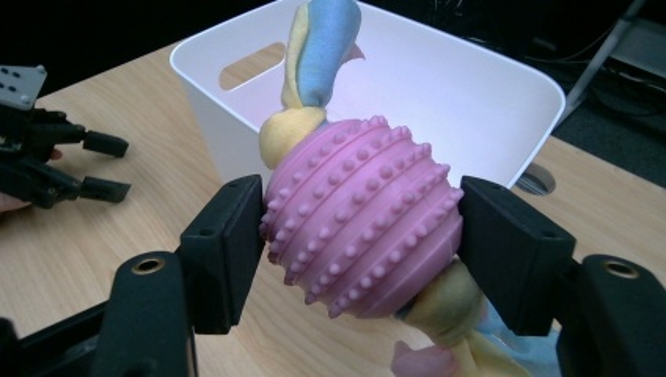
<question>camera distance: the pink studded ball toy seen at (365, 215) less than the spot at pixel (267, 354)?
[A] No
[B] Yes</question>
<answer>B</answer>
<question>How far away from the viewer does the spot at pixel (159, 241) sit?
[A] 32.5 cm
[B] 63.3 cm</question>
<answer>A</answer>
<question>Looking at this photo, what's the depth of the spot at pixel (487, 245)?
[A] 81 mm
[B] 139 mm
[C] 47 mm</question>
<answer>A</answer>
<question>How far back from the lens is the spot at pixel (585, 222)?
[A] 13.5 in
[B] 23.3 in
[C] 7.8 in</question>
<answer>A</answer>
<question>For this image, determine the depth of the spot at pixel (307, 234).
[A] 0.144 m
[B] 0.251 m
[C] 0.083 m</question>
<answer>C</answer>
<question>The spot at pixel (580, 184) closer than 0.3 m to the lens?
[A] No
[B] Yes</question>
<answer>A</answer>
